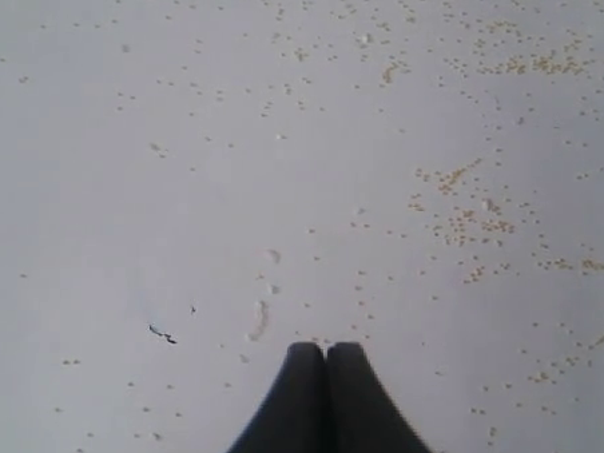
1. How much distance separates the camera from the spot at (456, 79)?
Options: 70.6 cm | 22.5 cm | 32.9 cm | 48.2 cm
32.9 cm
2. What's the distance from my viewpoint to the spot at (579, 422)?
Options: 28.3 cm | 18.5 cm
28.3 cm
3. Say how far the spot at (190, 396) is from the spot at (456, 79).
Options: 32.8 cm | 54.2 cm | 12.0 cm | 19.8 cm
19.8 cm
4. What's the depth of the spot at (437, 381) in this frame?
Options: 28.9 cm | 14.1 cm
28.9 cm
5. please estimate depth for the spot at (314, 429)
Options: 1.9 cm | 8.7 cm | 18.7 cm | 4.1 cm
8.7 cm
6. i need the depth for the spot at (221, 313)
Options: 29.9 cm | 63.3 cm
29.9 cm
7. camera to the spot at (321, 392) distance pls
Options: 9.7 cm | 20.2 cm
9.7 cm
